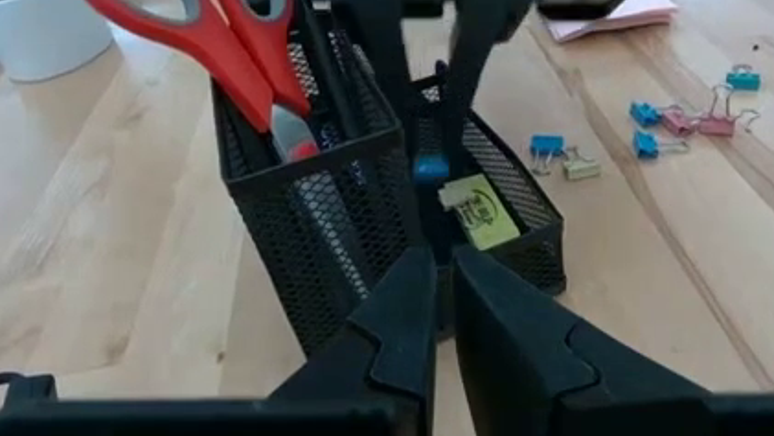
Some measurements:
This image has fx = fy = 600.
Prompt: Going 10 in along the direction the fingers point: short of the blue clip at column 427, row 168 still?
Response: No

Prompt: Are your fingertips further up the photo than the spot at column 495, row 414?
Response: Yes

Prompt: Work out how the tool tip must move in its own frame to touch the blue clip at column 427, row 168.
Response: Right 0.4 in, down 1.5 in, forward 6.0 in

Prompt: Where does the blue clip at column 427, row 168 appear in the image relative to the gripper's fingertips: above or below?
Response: Above

